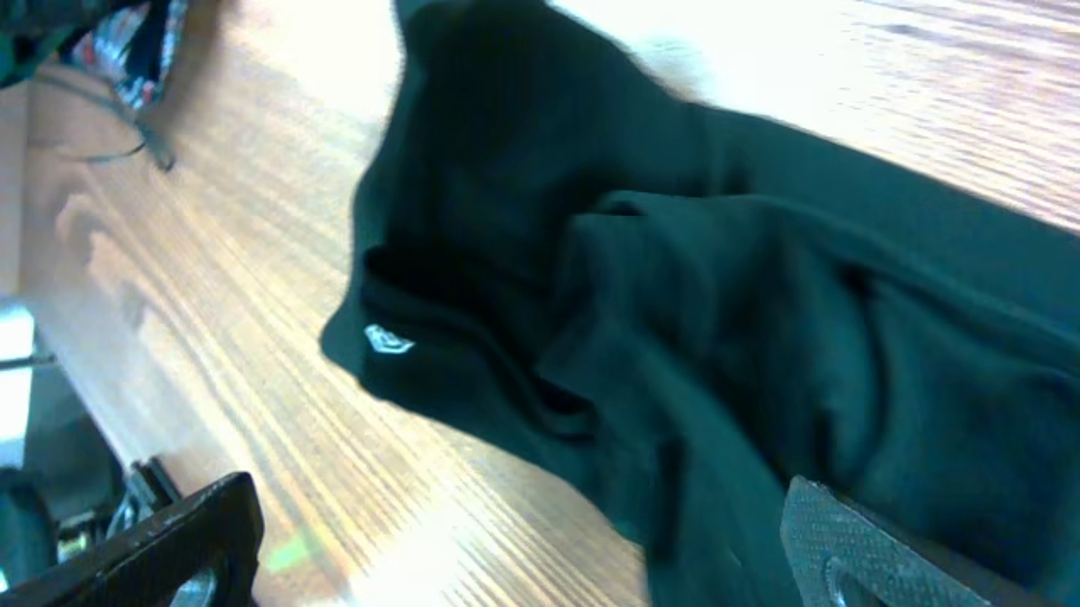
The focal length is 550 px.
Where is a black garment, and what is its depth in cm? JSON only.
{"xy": [760, 338], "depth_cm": 17.3}
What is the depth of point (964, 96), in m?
0.152
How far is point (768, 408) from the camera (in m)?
0.174
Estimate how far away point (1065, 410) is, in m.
0.142
